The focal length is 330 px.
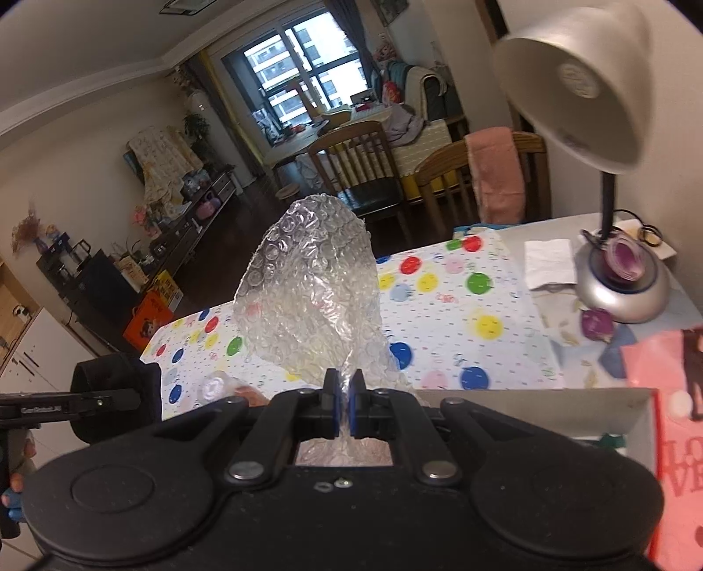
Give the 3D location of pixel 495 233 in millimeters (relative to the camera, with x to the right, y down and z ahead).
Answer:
(276, -120, 550)

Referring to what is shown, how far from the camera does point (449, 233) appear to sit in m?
1.016

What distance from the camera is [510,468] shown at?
0.185 ft

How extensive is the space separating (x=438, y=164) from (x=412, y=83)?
1.378 m

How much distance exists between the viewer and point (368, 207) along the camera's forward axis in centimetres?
150.3

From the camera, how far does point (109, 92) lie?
2.432 metres

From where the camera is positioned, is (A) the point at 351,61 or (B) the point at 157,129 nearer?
(B) the point at 157,129

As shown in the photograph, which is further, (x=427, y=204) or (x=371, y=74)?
(x=371, y=74)

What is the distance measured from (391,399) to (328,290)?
2.87 inches

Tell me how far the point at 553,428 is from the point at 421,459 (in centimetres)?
30.1

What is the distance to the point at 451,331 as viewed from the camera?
1.494 feet

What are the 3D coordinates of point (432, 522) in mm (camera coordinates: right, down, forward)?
(15, 39, 46)

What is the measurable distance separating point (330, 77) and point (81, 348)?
4383 millimetres

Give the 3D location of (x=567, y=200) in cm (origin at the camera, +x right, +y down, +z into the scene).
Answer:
(64.9, -28.6, 76.7)

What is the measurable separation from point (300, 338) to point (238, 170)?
16.077 ft

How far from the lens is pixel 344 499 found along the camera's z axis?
53 mm

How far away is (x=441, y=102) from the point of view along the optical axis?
5.195 feet

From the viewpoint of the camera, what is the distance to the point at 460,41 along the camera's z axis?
1299mm

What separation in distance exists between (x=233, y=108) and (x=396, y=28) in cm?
270.0

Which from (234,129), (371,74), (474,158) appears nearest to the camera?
(474,158)

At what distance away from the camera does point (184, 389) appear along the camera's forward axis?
24.38 inches

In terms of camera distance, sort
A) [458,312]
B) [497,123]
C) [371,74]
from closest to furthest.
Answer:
1. [458,312]
2. [497,123]
3. [371,74]

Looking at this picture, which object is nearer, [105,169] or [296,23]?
[105,169]
